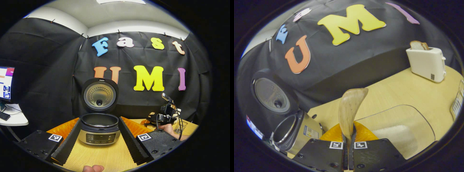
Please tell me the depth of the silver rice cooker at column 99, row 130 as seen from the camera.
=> 241 millimeters.
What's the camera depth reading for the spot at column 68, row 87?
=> 791 millimeters.
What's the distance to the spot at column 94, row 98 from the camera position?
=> 446 millimeters.
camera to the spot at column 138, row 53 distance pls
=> 780 millimeters.
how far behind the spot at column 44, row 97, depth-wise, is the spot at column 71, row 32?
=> 193 millimeters.
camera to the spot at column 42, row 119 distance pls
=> 448 millimeters.
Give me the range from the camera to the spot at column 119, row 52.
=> 853 millimeters.
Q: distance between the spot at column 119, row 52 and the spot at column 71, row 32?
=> 821 millimeters.
